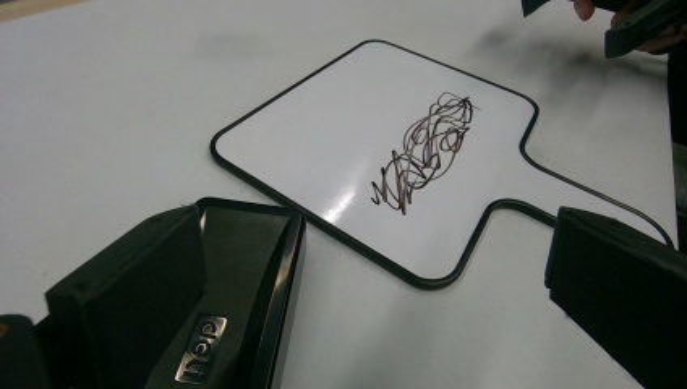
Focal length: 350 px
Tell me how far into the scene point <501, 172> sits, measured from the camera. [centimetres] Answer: 22.2 centimetres.
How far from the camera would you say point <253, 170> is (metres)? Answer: 0.205 metres.
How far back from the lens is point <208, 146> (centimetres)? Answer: 21.7 centimetres.
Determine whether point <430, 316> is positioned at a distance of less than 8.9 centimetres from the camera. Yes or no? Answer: No.
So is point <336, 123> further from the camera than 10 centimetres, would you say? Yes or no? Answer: Yes.
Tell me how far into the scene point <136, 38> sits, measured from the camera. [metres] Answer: 0.297 metres.
